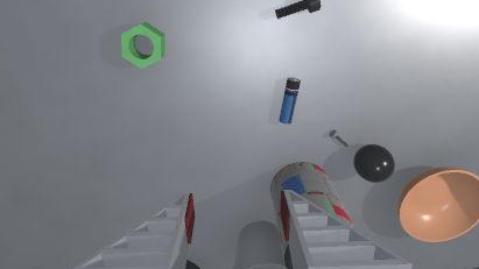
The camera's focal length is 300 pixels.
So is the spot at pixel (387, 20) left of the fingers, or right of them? Right, that's it.
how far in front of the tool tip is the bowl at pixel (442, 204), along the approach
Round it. Around 20 centimetres to go.
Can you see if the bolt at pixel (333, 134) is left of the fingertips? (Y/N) N
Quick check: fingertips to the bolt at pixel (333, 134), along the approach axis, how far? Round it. Close to 20 centimetres.
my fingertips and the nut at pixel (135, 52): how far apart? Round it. 22 centimetres, roughly.
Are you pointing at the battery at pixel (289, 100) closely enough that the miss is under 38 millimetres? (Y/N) N
